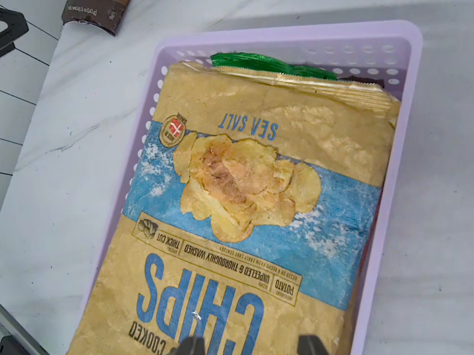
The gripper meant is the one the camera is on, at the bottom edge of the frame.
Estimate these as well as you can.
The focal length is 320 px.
Operator: Tell me which way, left or right, the TCP should go for the lilac basket at (368, 49).
Robot: right
Operator: Tell me the along-axis distance from the gripper's tips to the lilac basket at (368, 49). Measure in mm. Roughly is fine. Write numbers in words.
Robot: one hundred ninety-seven millimetres
Operator: How far away along the pointing direction is the tan CHIPS bag at (241, 235) from the gripper fingertips? Measure in mm. Roughly is fine. Write numbers in words.
Robot: one hundred thirty-eight millimetres
